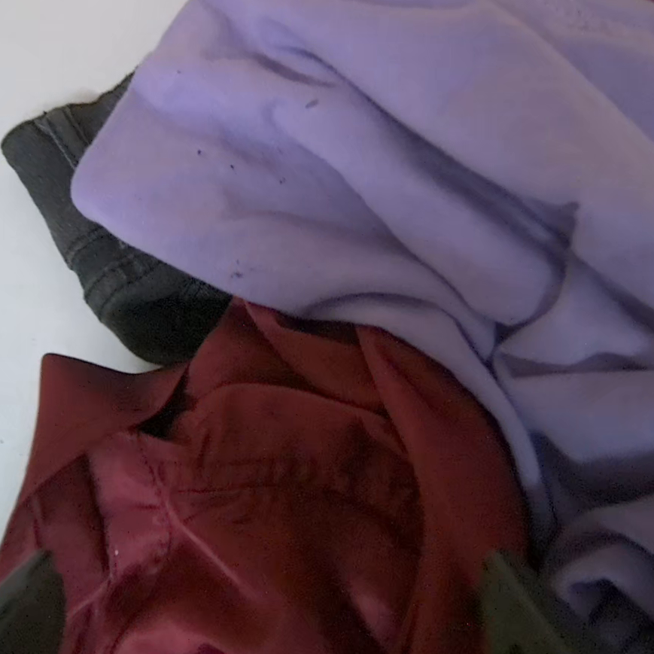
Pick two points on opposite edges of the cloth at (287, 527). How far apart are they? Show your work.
True span ≈ 12.7 cm
Opposite edges: (8, 527), (524, 527)
Span in pixels = 524 - 8 = 516 px
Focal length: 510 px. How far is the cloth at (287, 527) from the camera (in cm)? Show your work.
Depth = focal length · true span / span in pixels = 510 · 12.7 / 516 = 12.6 cm
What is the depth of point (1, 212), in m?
0.204
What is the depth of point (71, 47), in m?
0.218
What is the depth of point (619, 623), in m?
0.115
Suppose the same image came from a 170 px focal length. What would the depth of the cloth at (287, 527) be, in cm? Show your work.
Depth = focal length · true span / span in pixels = 170 · 12.7 / 516 = 4.2 cm
